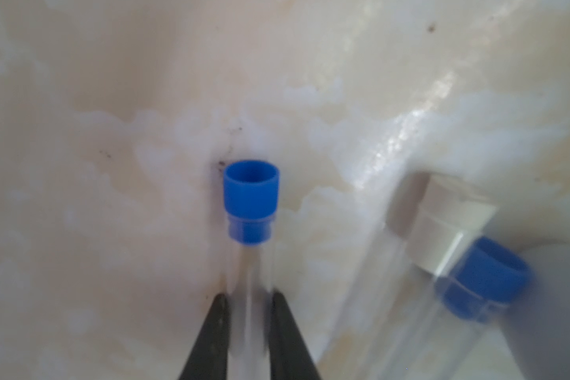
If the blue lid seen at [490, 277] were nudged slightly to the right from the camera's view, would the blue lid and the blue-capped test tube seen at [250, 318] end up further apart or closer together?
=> Further apart
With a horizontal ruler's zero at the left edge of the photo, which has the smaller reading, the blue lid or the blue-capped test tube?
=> The blue-capped test tube
